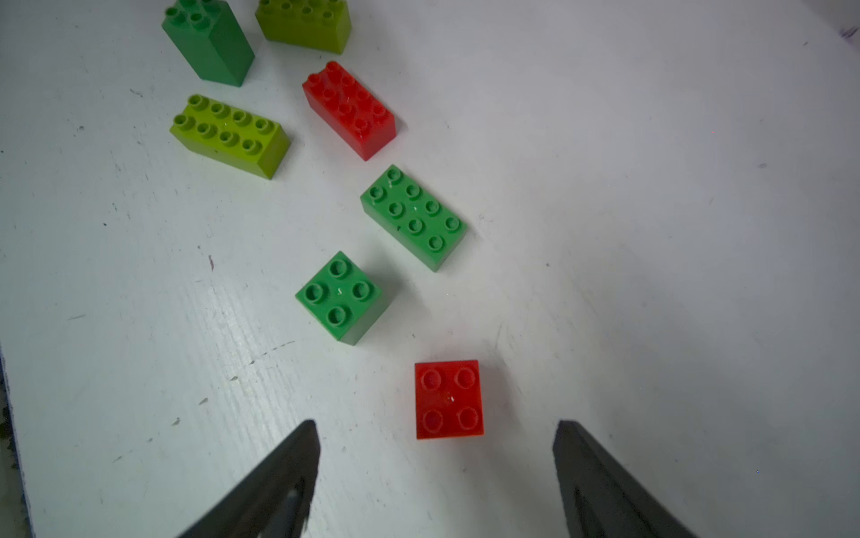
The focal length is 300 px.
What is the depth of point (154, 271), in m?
0.190
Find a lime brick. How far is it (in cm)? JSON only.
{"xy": [234, 137], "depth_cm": 19.6}
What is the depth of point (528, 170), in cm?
22.9
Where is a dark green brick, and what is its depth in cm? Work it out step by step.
Location: (401, 206)
Endpoints: (374, 182), (452, 250)
Size in the image = √((452 - 374)² + (250 - 182)²) = 103 px
True size ≈ 6.4 cm
Distance = focal length × true size / size in the image = 300 × 6.4 / 103 = 18.6 cm
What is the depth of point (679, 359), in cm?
19.6
